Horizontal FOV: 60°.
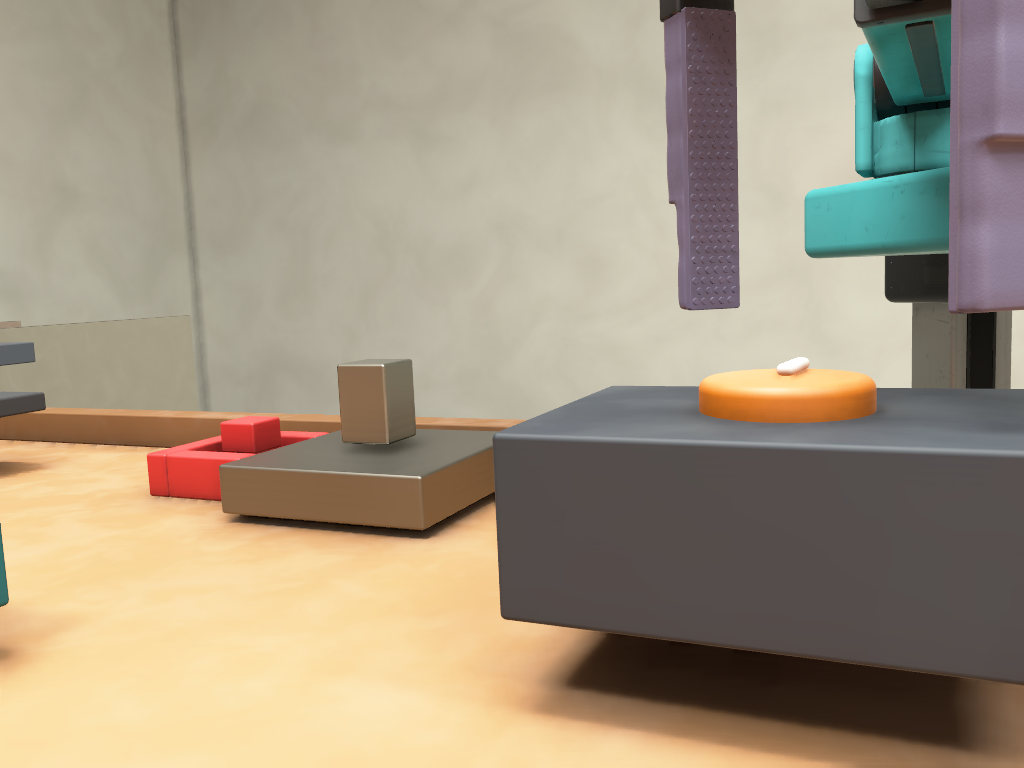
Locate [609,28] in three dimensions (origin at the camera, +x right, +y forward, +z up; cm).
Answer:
(38.0, 345.8, 138.4)

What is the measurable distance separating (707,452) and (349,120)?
13.137 ft

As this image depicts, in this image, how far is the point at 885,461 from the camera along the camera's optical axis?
22.8 centimetres

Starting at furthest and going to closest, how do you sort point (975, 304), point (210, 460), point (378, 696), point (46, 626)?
1. point (210, 460)
2. point (46, 626)
3. point (378, 696)
4. point (975, 304)

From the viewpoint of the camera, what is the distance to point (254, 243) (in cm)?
428.4

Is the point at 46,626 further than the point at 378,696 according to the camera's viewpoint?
Yes

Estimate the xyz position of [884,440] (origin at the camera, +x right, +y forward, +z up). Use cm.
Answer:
(9.8, 23.5, -1.5)

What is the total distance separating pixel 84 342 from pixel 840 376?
188.8 cm

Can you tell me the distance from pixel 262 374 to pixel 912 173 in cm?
376.2

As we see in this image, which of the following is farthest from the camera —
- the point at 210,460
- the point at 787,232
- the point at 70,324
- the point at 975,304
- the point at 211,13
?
the point at 211,13

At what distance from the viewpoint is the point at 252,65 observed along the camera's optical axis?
416.3 cm

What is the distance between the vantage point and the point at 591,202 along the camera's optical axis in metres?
3.573

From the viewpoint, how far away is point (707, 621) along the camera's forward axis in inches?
9.93

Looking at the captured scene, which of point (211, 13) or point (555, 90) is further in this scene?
point (211, 13)

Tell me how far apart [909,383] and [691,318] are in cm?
81.7

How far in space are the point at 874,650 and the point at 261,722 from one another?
0.610 feet

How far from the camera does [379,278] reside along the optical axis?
402.2 centimetres

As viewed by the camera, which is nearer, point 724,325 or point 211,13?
point 724,325

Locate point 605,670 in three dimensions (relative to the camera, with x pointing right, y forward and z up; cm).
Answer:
(3.3, 31.0, -10.0)

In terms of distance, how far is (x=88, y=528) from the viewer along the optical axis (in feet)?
1.750

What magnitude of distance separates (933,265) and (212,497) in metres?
1.070

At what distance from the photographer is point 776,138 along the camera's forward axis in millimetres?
3257

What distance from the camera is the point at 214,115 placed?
4288 millimetres
